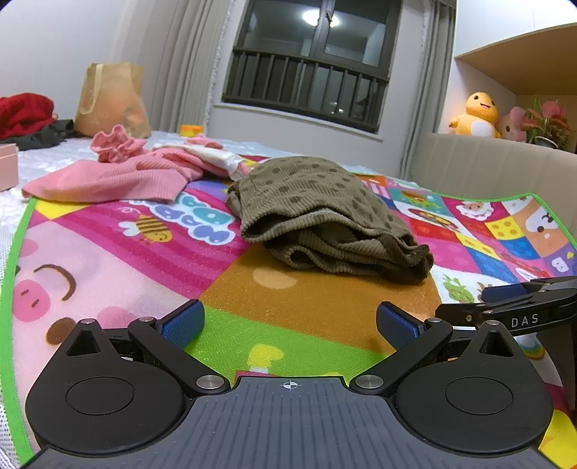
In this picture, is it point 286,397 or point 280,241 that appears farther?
point 280,241

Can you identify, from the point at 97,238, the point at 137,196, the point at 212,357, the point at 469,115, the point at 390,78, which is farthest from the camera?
the point at 390,78

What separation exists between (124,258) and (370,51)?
258.6cm

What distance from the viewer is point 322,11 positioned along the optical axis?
1785 mm

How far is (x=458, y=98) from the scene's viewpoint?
1.215 m

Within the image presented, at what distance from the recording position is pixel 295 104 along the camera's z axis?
2198mm

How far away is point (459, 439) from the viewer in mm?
35

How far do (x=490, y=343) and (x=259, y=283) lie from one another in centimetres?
15.7

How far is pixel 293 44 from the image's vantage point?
195.6cm

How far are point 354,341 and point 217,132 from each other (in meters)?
2.377

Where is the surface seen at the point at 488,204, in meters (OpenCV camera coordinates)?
(0.617, -0.106, 0.667)

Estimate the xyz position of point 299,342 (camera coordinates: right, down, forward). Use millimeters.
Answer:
(6, 59, 146)

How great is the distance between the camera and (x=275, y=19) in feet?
6.103

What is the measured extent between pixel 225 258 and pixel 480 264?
354 mm

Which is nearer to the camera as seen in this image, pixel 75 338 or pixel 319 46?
pixel 75 338

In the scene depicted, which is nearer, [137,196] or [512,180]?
[137,196]

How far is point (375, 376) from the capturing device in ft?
0.205

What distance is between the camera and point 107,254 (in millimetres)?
175

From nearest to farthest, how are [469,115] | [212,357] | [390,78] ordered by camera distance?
1. [212,357]
2. [469,115]
3. [390,78]

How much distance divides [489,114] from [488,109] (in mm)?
29

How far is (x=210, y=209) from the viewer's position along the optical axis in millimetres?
311

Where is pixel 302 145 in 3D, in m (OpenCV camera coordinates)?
(0.111, -0.796, 2.218)

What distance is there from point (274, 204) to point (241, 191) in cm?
8.4
